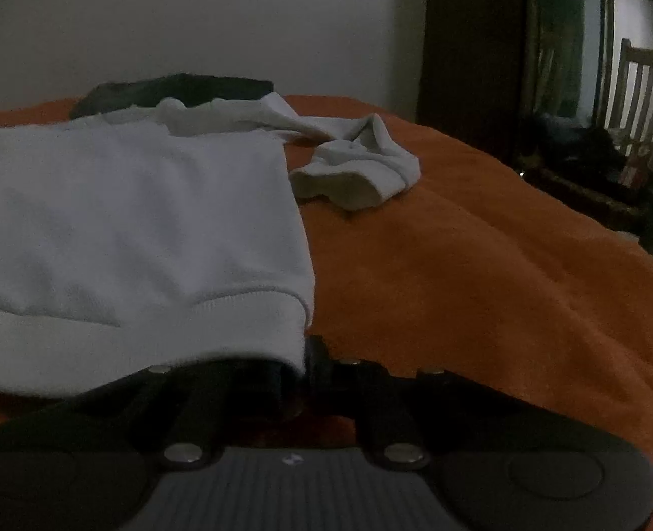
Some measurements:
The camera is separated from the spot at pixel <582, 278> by 26 cm.
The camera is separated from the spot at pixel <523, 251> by 29 cm.
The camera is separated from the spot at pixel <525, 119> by 110 cm.
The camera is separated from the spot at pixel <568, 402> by 14 cm.
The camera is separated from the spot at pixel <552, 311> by 18 cm.
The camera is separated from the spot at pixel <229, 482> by 5 cm.
